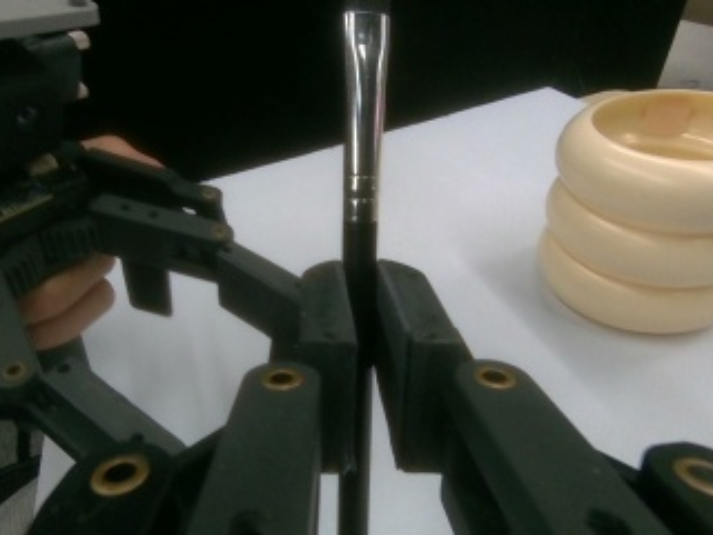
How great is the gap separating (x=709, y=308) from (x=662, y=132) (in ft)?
0.329

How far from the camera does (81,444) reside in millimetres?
112

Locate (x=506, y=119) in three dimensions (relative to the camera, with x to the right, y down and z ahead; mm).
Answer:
(147, -147, 493)

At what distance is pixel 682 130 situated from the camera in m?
0.282

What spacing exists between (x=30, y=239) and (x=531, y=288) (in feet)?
0.875

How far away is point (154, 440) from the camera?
0.344 ft

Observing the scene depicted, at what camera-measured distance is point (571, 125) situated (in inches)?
10.17

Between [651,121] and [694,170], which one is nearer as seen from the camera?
[694,170]

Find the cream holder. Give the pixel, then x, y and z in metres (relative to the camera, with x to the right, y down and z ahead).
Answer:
(669,212), at (0.134, -0.024, 0.221)

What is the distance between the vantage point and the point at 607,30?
1175 millimetres

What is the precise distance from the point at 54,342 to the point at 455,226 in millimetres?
271

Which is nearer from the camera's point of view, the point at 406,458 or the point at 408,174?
the point at 406,458

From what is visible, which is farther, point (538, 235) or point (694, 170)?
point (538, 235)

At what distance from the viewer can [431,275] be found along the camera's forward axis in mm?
324

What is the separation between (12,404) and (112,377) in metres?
0.179

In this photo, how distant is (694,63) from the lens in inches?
81.24

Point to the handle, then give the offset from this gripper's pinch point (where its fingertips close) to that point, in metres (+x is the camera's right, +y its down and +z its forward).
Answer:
[359, 281], offset (0.002, -0.004, -0.026)

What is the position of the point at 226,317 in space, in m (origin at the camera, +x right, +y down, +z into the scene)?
(-0.085, 0.032, 0.307)

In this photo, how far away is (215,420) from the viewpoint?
0.249 meters
